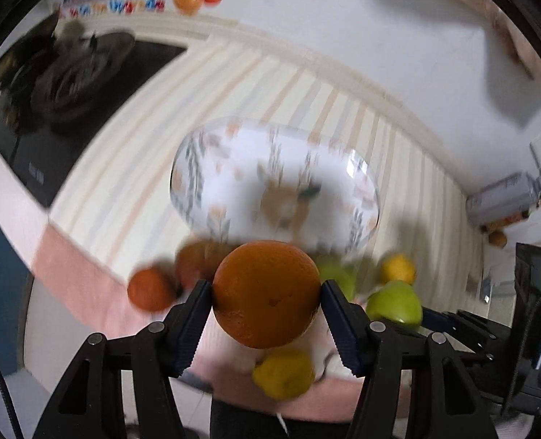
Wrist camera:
How much farther into the scene does pixel (185, 135) lie than pixel (248, 371)? Answer: Roughly 2.4 inches.
How far away from the viewer does pixel (180, 242) sit? Answer: The camera is 9.8 inches from pixel (180, 242).
Pixel (120, 143) and pixel (289, 42): which is further from the camera? Answer: Pixel (289, 42) is the farther one.
the camera and pixel (313, 82) more than 7 inches apart? Answer yes or no. Answer: Yes
what is distance of pixel (324, 382) to the camera Answer: Depth: 9.5 inches.
Distance from pixel (180, 242) to pixel (313, 82)? Answer: About 14.9 inches, straight-line.
Estimate the real-world distance between pixel (289, 42) and pixel (120, 143). Answer: Best guess: 14.1 inches.
What is the distance between pixel (324, 382) and pixel (248, 371), measured point to point? Answer: About 4.4 inches apart.
